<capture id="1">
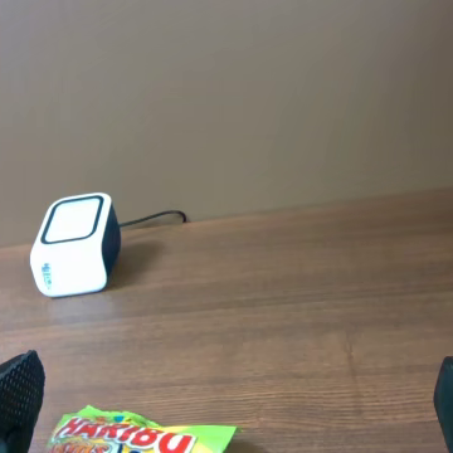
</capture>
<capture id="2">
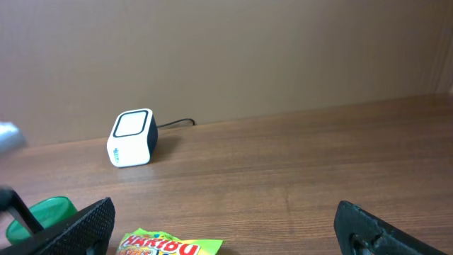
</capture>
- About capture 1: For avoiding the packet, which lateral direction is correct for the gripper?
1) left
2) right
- 2
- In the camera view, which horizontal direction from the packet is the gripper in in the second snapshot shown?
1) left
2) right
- 2
